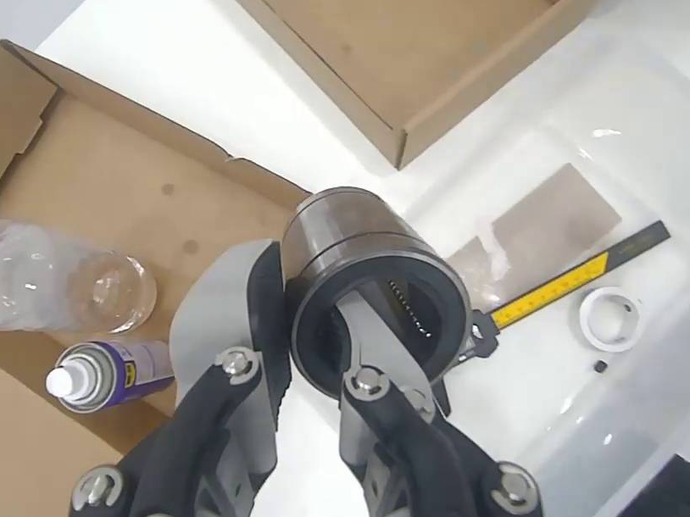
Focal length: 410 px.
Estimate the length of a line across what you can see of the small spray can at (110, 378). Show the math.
Actual size ~ 4.1 cm
Edge pixels: (99, 342), (118, 404)
Size in pixels = sqrt((118 - 99)**2 + (404 - 342)**2) = 65 px
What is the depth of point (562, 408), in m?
0.300
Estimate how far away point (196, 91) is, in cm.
37.3
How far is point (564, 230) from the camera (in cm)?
31.6
